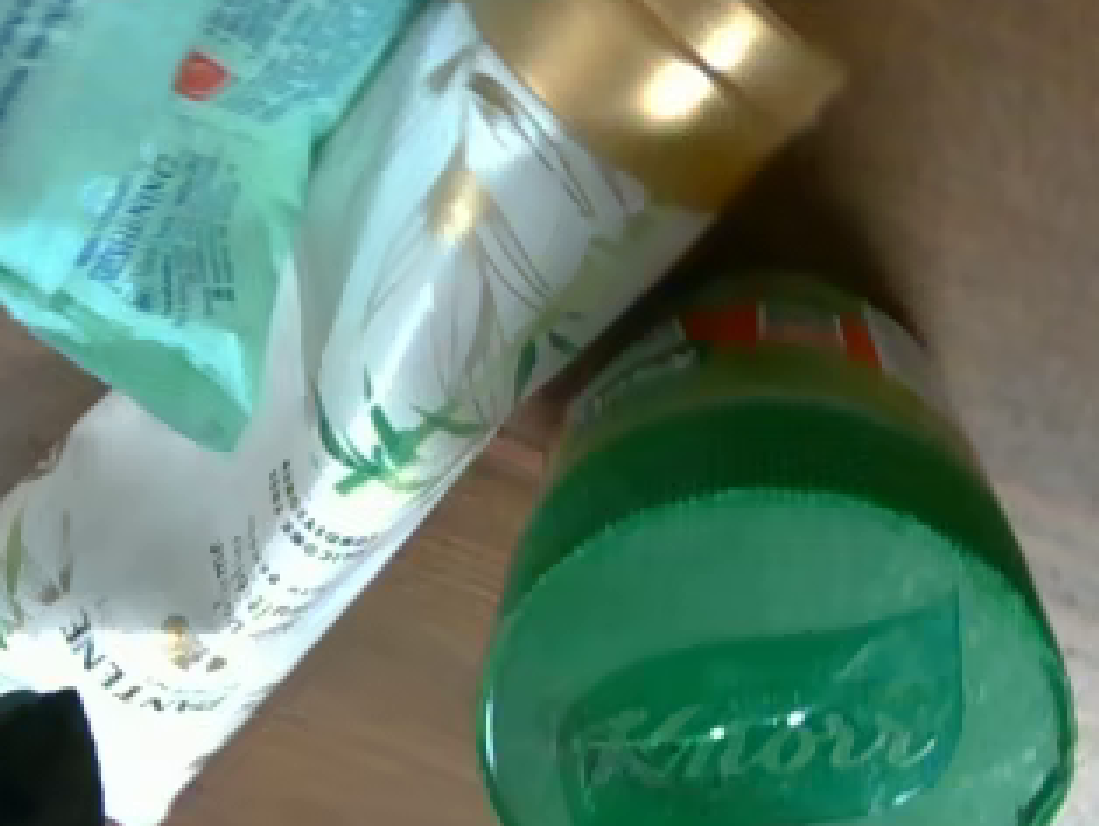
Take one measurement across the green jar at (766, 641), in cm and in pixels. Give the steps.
Actual span ≈ 6.5 cm
Endpoints: (488, 781), (1005, 522)
Span in pixels = √((1005 − 488)² + (781 − 522)²) = 578 px
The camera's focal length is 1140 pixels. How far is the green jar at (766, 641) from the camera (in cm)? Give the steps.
Depth = focal length × actual span ÷ span in pixels = 1140 × 6.5 ÷ 578 = 12.8 cm
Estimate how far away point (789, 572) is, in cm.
11.8
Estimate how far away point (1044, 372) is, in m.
0.195
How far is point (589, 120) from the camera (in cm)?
13.9
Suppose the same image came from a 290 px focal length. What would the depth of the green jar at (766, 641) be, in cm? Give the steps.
Depth = focal length × actual span ÷ span in pixels = 290 × 6.5 ÷ 578 = 3.3 cm
